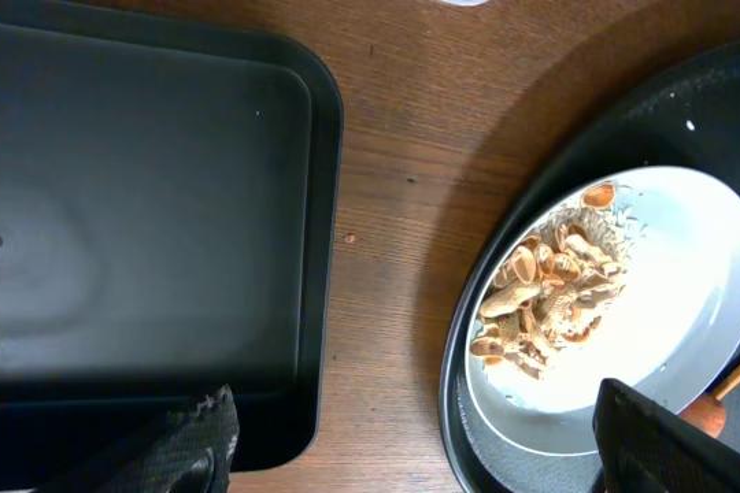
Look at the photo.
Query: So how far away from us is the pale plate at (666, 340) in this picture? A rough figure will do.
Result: 29 centimetres
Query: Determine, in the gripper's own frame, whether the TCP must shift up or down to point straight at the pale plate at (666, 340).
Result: down
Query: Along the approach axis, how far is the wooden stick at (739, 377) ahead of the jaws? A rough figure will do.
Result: 18 centimetres
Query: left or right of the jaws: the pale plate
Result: right
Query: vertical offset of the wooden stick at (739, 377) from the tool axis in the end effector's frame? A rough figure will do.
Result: 15 centimetres down
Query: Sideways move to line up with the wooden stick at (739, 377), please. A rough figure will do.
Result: 23 centimetres right
